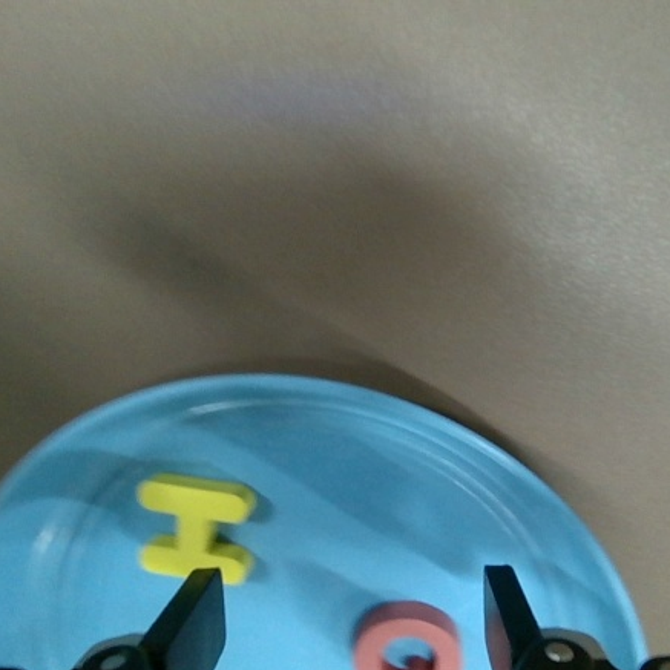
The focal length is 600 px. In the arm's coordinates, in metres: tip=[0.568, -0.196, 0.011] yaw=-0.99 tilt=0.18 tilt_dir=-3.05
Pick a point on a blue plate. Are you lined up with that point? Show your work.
Blue plate: at (387, 502)
Going straight down, the gripper lands at: (359, 559)
Error right in the picture ≈ 0.008 m
Error up in the picture ≈ 0.020 m
Picture right, in the arm's axes = (cos(yaw), sin(yaw)) = (cos(-0.99), sin(-0.99)) = (0.549, -0.836)
Picture up, in the arm's axes = (-sin(yaw), cos(yaw)) = (0.836, 0.549)
Move = error right × picture right + error up × picture up = 0.008 × (0.549, -0.836) + 0.020 × (0.836, 0.549) = (0.021, 0.004) m
Target = tip + move = (0.568, -0.196) + (0.021, 0.004) = (0.589, -0.192) m
Distance to move = √(0.021² + 0.004²) = 0.021 m
Lined up (within 0.02 m)? 0.021 ≥ 0.02, so no
